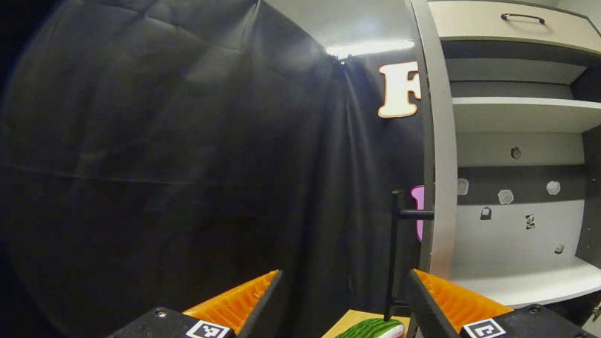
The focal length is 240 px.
Q1. Who's farther from the camera here, the spot at pixel <475, 25> or the spot at pixel <452, 299>?
A1. The spot at pixel <475, 25>

Q2. Who's farther from the camera here, the spot at pixel <498, 196> or the spot at pixel <437, 336>?
A2. The spot at pixel <498, 196>

Q3. Who's farther from the camera here, the spot at pixel <417, 304> or the spot at pixel <434, 9>?
A3. The spot at pixel <434, 9>

Q4. How far into the scene is the spot at pixel <492, 183>, counting from the camera?
A4. Approximately 46.4 cm

Q5. how far is the spot at pixel <492, 183> from the spot at pixel <475, 25> in real life
A5. Approximately 44.5 cm

Q6. What is the distance between the spot at pixel <417, 304> and the spot at pixel <452, 299>, measured point to point?
A6. Approximately 2.2 cm

